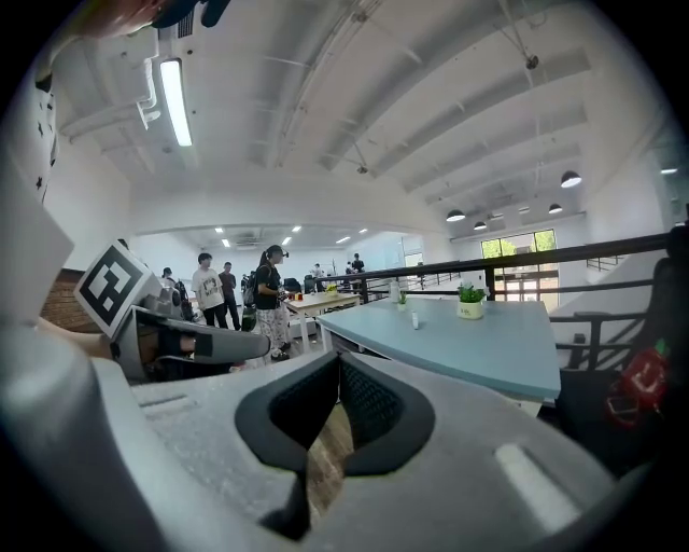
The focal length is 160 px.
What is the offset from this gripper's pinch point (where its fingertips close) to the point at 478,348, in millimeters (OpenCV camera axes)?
(437, 182, 291)

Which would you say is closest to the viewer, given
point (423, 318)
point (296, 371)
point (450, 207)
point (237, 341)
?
point (296, 371)

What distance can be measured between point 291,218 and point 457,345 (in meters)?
3.424

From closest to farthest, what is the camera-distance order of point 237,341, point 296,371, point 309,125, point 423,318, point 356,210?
point 296,371 < point 237,341 < point 423,318 < point 309,125 < point 356,210

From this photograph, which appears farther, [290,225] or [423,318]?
[290,225]

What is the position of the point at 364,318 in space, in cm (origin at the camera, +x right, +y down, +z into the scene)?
(13.8, 26.6, 94.8)

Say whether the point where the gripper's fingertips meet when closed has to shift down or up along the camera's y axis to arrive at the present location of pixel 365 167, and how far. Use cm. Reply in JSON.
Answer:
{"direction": "up", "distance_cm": 199.2}

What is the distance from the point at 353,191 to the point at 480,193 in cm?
410.7

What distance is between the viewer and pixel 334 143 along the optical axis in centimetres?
279.4

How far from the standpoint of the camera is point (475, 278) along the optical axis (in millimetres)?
5604

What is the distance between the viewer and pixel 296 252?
5.490 m

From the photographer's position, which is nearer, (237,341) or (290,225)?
(237,341)

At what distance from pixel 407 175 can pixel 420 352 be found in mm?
4888

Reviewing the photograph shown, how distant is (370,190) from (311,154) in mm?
1899

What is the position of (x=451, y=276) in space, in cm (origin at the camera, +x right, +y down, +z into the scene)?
(455.4, 11.0, 600.7)

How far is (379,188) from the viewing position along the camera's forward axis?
4.333 meters

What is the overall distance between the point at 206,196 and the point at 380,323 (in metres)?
3.595

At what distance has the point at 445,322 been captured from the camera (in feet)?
2.170

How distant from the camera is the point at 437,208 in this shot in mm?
5269

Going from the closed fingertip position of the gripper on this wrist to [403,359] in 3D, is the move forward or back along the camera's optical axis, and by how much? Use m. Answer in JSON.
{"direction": "forward", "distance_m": 0.391}

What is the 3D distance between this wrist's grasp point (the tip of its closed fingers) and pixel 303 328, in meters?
1.684

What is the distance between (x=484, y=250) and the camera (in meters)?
4.934

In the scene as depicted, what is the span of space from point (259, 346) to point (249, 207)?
3.447 metres

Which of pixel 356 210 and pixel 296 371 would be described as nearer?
pixel 296 371

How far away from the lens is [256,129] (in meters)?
1.966

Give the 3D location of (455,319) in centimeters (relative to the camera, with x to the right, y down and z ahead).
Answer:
(53.9, 21.5, 66.3)

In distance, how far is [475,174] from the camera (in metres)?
3.298
